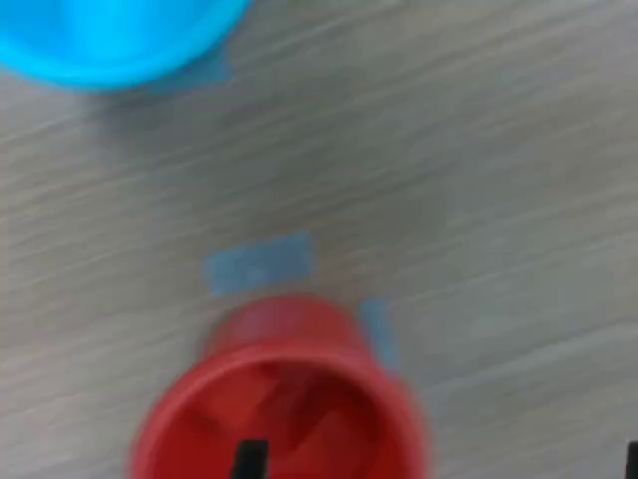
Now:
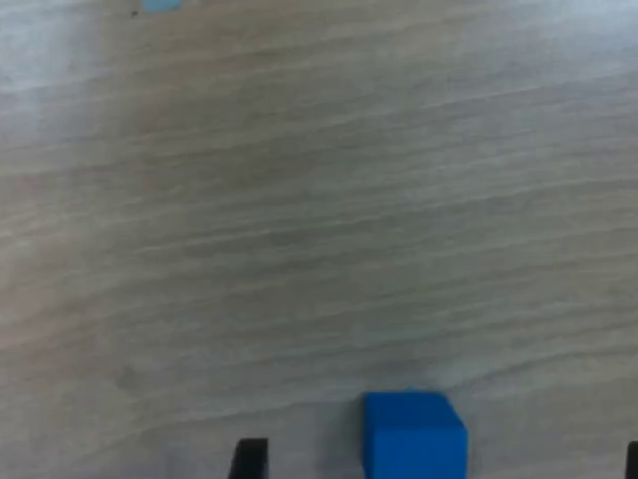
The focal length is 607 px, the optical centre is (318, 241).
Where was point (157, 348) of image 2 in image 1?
out of view
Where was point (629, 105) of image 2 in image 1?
out of view
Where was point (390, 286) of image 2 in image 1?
out of view
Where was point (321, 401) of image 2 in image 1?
out of view
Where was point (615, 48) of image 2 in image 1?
out of view
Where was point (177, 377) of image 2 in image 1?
out of view
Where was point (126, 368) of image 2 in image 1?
out of view
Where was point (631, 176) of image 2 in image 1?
out of view
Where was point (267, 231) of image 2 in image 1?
out of view
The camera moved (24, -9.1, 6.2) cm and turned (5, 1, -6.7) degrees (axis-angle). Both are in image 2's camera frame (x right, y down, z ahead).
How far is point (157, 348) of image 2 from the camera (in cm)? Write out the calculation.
Match in image 1: out of view, so can't triangulate
Depth: about 18.7 cm
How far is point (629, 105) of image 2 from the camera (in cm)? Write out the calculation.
Match in image 1: out of view, so can't triangulate
Depth: about 18.3 cm
